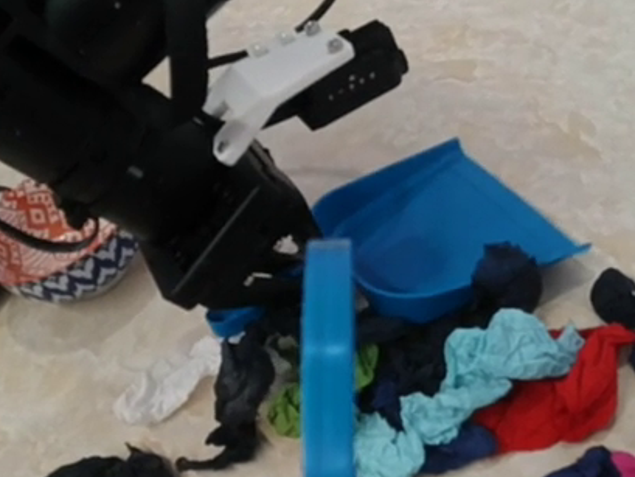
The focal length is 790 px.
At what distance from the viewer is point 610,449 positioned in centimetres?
32.5

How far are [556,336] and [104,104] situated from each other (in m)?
0.226

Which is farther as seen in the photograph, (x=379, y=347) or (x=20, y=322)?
(x=20, y=322)

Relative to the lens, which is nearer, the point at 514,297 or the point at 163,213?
the point at 163,213

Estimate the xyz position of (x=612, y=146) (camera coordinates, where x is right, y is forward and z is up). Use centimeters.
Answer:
(17.6, 45.7, 5.6)

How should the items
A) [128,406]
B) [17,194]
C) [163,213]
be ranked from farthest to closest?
[17,194], [128,406], [163,213]

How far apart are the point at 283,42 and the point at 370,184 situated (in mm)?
139

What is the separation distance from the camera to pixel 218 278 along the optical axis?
0.328 meters

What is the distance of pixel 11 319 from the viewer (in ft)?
1.668

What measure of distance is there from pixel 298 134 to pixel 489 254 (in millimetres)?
227

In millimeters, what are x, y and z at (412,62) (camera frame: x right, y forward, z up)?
(70, 579, 130)

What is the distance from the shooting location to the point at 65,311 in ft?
1.630

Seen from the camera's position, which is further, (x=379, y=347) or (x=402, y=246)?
(x=402, y=246)

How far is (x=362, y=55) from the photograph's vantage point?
13.15 inches

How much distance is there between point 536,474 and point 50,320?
32.0cm

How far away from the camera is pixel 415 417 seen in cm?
34.1

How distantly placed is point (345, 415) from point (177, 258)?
0.727ft

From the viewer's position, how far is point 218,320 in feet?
1.233

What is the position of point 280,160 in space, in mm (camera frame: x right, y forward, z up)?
(-25, 541, 53)

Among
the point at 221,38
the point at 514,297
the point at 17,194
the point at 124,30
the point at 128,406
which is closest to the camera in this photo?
the point at 124,30

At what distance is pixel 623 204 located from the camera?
1.388 ft

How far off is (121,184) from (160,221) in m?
0.025

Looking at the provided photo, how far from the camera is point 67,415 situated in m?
0.432
